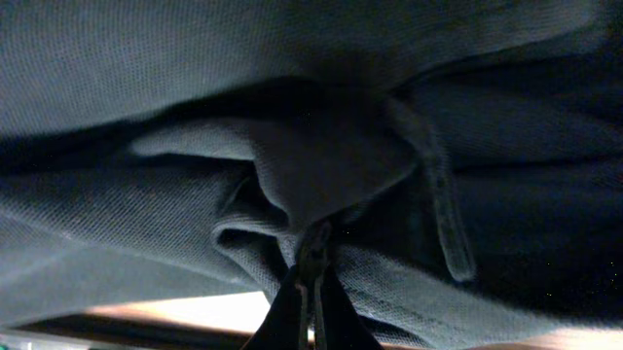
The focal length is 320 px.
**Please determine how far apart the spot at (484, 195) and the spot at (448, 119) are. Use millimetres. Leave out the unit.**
34

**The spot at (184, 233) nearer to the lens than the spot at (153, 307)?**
Yes.

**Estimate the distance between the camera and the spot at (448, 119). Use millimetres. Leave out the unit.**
101

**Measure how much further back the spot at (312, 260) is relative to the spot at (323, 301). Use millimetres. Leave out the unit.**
24

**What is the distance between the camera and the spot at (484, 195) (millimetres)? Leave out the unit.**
113

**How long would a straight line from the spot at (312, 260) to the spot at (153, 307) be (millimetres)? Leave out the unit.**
189

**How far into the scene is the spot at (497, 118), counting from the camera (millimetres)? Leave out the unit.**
102

